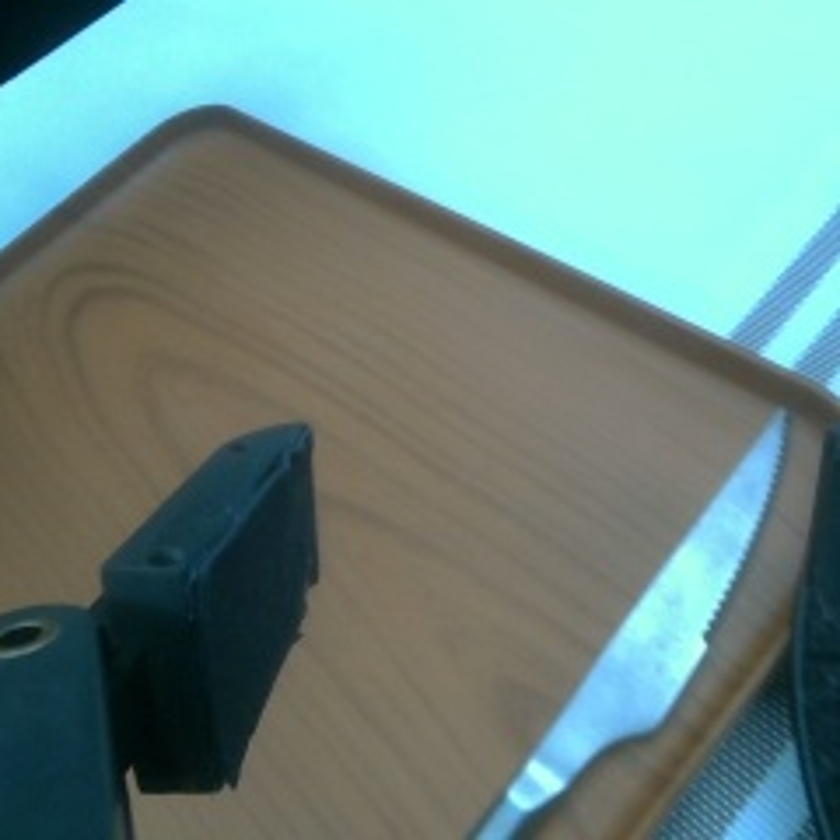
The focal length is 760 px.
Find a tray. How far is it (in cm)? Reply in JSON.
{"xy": [243, 292], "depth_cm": 31.3}
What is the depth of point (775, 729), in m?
0.179
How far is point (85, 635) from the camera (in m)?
0.063
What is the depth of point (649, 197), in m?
0.286
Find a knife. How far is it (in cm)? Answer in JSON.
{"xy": [631, 691], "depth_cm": 18.7}
